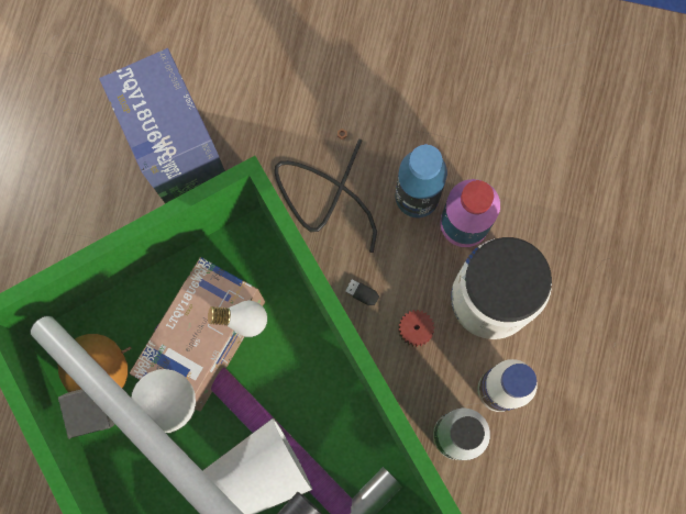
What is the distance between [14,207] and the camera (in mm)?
1033

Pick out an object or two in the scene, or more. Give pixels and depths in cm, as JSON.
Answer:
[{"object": "bottle", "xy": [469, 212], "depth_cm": 92.5}, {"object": "ball", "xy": [165, 399], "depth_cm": 85.5}, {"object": "gear", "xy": [419, 323], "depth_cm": 98.5}]

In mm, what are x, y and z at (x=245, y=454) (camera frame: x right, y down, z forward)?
(-88, 179, 889)

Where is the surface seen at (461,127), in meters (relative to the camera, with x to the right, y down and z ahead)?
(0.126, -0.138, 1.046)

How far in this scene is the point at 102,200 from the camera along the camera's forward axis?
1034 millimetres

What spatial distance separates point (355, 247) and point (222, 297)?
0.164 meters

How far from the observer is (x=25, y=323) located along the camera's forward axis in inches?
38.05

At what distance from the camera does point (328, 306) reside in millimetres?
887

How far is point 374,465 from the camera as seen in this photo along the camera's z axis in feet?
3.192

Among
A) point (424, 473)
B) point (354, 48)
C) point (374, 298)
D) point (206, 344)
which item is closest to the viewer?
point (424, 473)

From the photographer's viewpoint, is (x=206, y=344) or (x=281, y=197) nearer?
(x=206, y=344)

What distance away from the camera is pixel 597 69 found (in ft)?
3.468

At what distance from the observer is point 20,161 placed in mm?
1043

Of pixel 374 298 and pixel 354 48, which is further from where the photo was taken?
pixel 354 48

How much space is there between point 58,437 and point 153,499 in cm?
11.8

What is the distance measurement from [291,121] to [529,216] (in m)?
0.271

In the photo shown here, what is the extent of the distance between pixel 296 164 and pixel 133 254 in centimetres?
20.0

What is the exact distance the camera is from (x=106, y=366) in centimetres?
93.4
